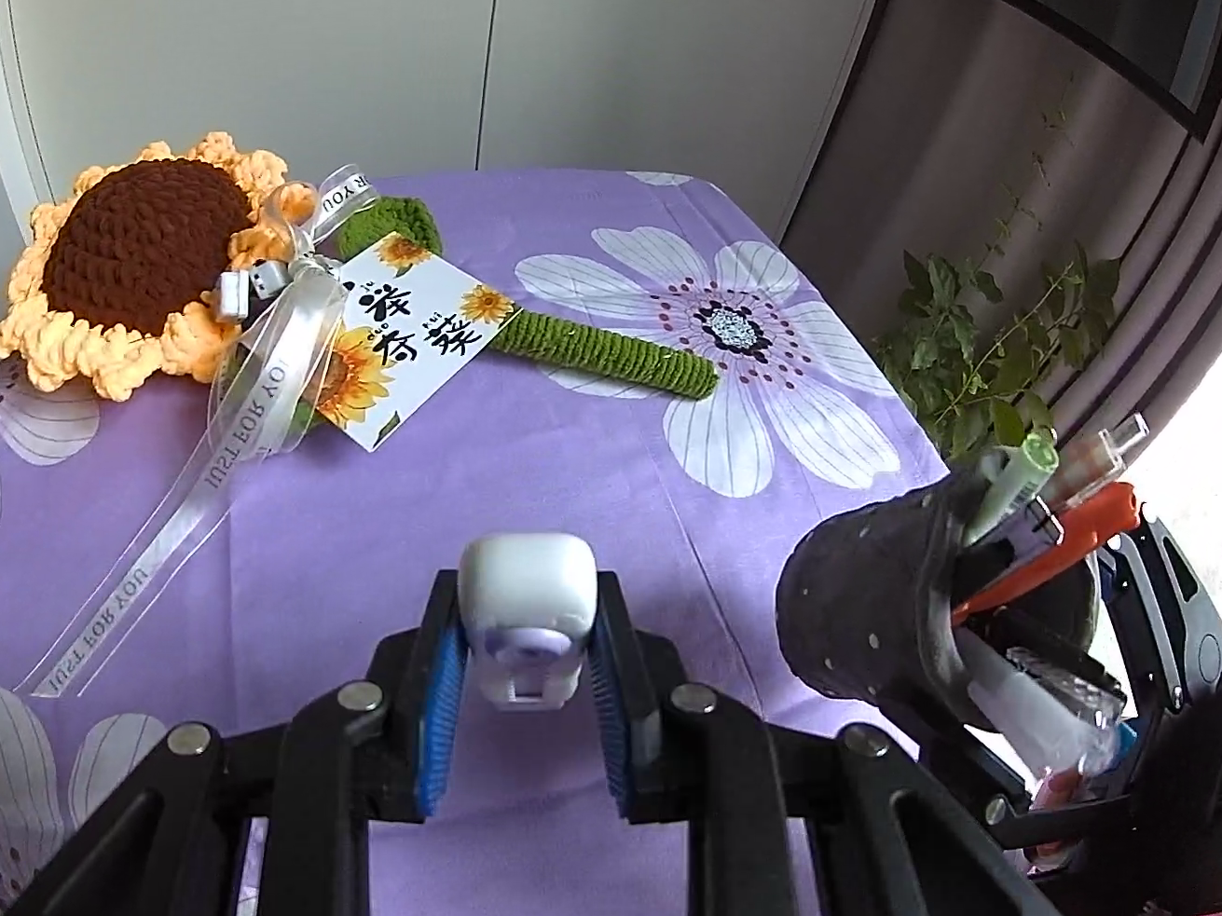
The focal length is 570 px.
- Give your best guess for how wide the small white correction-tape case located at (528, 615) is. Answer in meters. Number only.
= 0.024
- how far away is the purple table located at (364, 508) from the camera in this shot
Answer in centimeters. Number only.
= 23.3
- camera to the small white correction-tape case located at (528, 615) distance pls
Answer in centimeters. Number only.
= 9.6
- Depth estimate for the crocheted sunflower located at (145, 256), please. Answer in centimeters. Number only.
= 22.3
